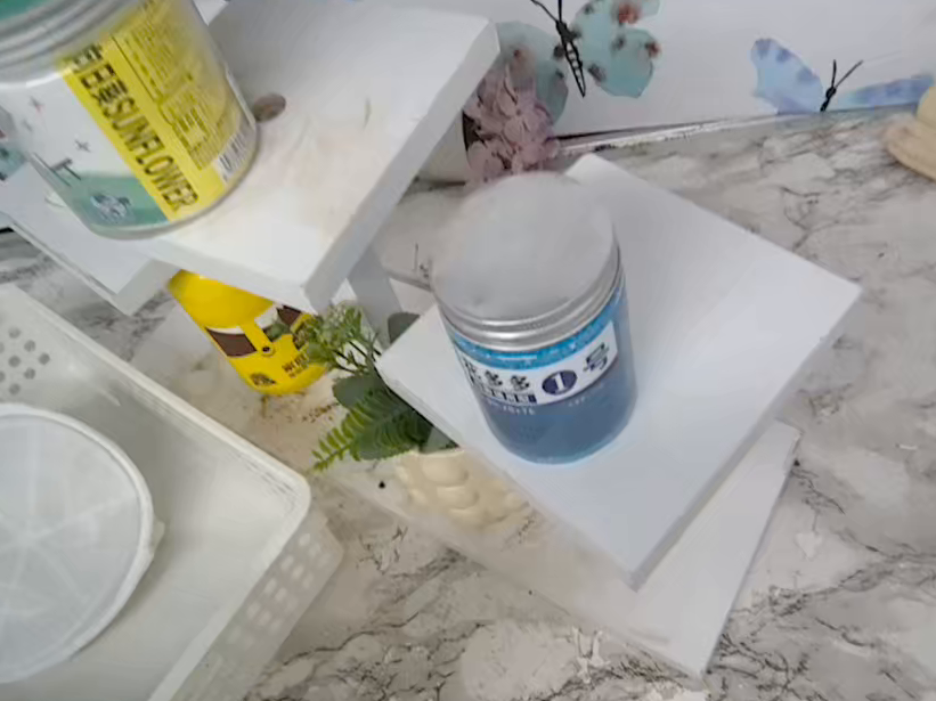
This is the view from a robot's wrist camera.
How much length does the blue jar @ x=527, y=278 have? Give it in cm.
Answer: 9.8 cm
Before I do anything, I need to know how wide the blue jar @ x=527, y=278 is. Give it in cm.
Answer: 5.7 cm
